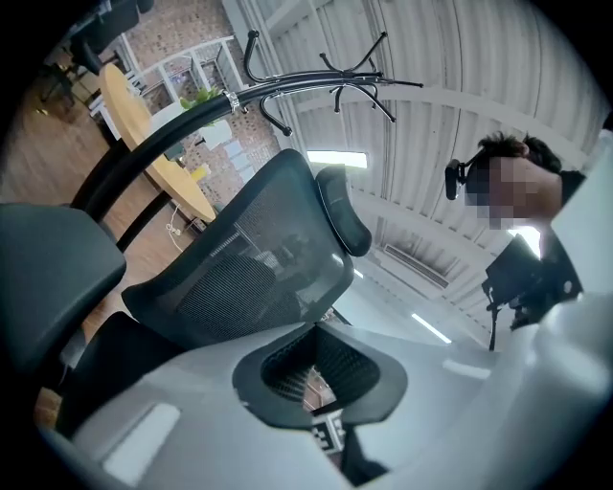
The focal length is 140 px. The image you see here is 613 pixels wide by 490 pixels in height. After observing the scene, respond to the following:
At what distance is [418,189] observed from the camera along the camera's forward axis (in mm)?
1538

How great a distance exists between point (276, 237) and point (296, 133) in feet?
8.451

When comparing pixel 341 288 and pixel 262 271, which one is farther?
pixel 341 288

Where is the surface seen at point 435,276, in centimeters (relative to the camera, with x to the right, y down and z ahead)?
(194.3, 44.1, 182.0)

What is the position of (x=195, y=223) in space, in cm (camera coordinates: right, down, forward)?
(-182.0, -38.9, 195.4)

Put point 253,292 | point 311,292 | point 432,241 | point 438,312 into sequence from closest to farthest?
point 253,292
point 311,292
point 432,241
point 438,312

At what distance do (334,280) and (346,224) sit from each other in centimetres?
19.4

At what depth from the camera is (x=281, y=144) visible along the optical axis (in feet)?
7.609

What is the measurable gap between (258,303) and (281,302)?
0.202 feet

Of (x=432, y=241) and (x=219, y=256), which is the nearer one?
(x=219, y=256)

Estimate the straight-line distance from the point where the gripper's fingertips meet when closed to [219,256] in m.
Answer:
0.214

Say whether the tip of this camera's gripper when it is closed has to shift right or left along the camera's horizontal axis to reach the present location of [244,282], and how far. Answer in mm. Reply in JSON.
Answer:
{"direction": "left", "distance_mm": 140}

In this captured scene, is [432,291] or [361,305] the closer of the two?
[432,291]

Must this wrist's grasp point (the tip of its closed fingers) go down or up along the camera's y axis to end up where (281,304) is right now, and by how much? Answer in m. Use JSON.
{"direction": "down", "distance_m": 0.088}

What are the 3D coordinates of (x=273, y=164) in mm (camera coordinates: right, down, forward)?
(-78, -180, 281)

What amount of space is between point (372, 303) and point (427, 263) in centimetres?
181.0

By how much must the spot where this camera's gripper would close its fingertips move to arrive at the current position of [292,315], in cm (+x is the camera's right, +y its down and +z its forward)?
(-5.5, 12.9, 25.7)

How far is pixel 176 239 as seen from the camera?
1487mm

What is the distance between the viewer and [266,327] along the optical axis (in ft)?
1.046

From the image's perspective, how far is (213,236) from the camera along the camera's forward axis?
0.222 metres

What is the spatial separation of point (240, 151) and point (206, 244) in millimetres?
2649

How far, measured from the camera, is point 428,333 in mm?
2486

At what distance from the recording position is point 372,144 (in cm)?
161.1

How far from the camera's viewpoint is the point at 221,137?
645 mm

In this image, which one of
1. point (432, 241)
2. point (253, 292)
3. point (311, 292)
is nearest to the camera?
point (253, 292)

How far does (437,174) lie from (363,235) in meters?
1.638

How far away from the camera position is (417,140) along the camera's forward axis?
1162 millimetres
